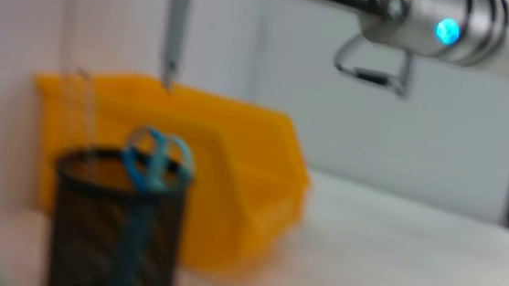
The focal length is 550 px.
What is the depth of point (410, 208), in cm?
74.9
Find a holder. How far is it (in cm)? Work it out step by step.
Position in the image: (110, 253)
Edges: (52, 244), (176, 254)
Size in pixels = √((176 - 52)² + (254 - 244)²) = 124 px
Physical size ≈ 7.0 cm
Distance = focal length × physical size / size in pixels = 550 × 7.0 / 124 = 31.0 cm
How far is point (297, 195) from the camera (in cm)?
52.0
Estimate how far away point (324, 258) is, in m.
0.532
